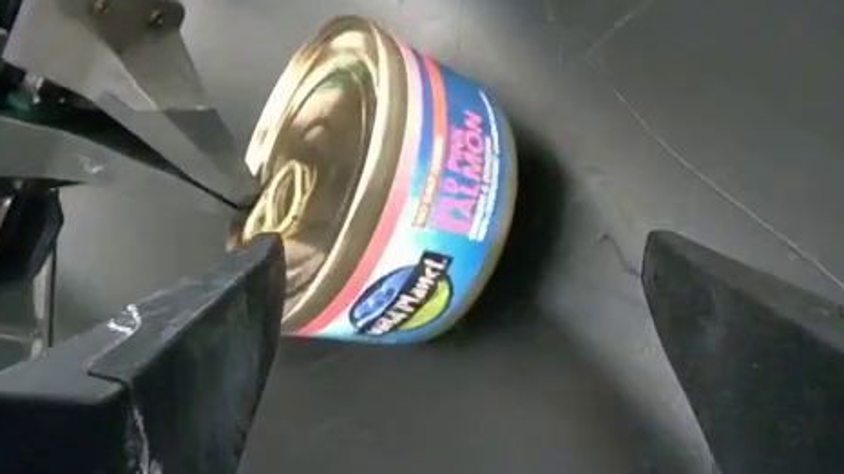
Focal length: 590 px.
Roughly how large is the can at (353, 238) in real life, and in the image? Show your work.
Real span ~ 7.6 cm
Endpoints: (305, 335), (440, 65)
Span in pixels = sqrt((440 - 305)**2 + (335 - 65)**2) = 302 px
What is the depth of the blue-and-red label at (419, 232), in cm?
15.4
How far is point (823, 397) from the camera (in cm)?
6.6
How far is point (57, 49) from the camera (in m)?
0.165
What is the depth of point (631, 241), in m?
0.149
